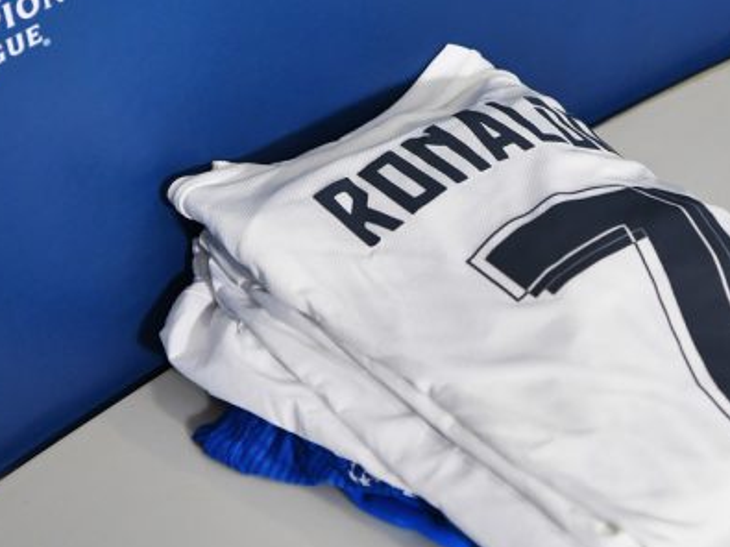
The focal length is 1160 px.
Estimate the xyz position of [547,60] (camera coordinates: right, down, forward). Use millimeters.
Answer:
(179, -209, 1143)

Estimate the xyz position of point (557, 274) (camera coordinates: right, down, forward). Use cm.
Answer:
(13, 0, 78)

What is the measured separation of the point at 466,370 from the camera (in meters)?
0.75

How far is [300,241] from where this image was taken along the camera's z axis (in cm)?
80

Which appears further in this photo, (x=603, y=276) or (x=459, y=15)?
(x=459, y=15)

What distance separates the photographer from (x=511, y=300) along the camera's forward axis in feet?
2.55

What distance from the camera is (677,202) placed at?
844 millimetres

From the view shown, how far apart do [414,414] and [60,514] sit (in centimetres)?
28

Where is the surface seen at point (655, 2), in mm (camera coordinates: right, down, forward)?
(293, -274, 1185)

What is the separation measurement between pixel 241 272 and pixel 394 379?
152 millimetres

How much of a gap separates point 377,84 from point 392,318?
0.31 m

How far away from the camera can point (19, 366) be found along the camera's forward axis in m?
0.90

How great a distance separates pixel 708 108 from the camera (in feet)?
3.92

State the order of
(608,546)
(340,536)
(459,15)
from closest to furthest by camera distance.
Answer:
1. (608,546)
2. (340,536)
3. (459,15)

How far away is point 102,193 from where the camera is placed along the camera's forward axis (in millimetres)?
866

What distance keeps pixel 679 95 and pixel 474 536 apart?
25.1 inches

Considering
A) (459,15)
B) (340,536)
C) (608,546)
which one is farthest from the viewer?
(459,15)

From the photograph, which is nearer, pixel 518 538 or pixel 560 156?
pixel 518 538

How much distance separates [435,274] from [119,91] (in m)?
0.26

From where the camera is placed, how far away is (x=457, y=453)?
0.77m

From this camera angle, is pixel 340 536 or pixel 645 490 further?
pixel 340 536

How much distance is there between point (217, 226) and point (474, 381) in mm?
219

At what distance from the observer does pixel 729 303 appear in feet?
2.61
